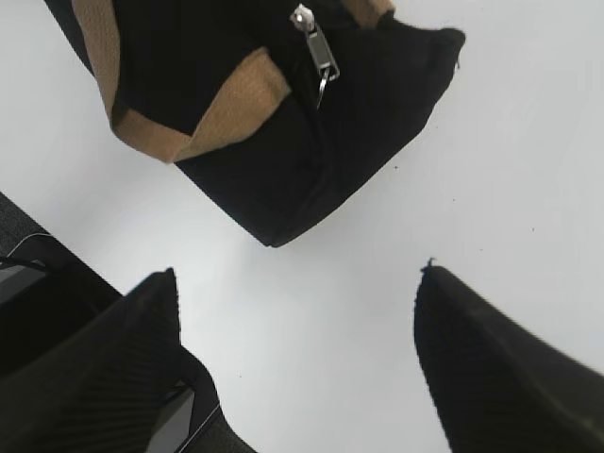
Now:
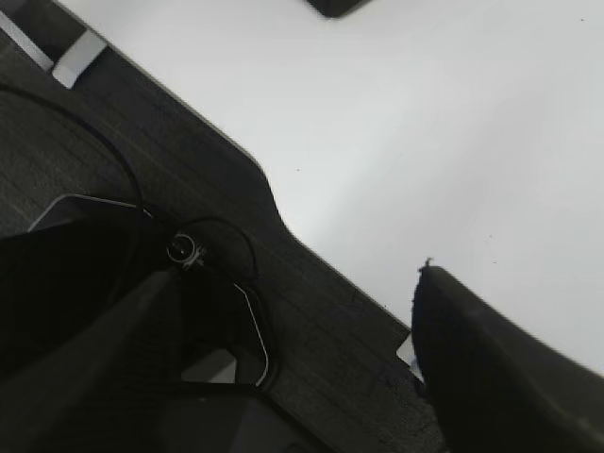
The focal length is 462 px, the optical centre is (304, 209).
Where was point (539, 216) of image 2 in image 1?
[426, 431]
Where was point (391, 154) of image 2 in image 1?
[316, 374]
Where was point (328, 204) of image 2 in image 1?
[263, 415]
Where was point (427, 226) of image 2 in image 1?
[340, 437]
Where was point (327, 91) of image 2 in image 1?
[266, 315]
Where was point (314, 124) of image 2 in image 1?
[255, 344]
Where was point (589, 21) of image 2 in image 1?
[484, 264]
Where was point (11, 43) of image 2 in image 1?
out of view
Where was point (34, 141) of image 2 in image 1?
out of view
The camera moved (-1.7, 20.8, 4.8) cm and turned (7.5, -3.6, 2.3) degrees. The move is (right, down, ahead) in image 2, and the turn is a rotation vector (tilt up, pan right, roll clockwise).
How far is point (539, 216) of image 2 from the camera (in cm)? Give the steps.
Same point in image 1: (426, 431)
Lens distortion: small
Without the rotation = (426, 431) rotated by (-7.5, 3.6, -2.3) degrees = (479, 510)
Parallax in y = 510 - 216 = 294 px
Pixels from centre = 510 - 209 = 301 px
Depth = (focal length × move down - pixels from centre × move ahead) / parallax = (462 × 20.8 - 301 × 4.8) / 294 = (9609.6 - 1444.8) / 294 = 8164.8 / 294 = 27.8 cm
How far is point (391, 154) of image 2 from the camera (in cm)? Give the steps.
Same point in image 1: (316, 374)
Lens distortion: small
Without the rotation = (316, 374) rotated by (-7.5, 3.6, -2.3) degrees = (355, 446)
Parallax in y = 446 - 154 = 292 px
Pixels from centre = 446 - 209 = 237 px
Depth = (focal length × move down - pixels from centre × move ahead) / parallax = (462 × 20.8 - 237 × 4.8) / 292 = (9609.6 - 1137.6) / 292 = 8472 / 292 = 29.0 cm
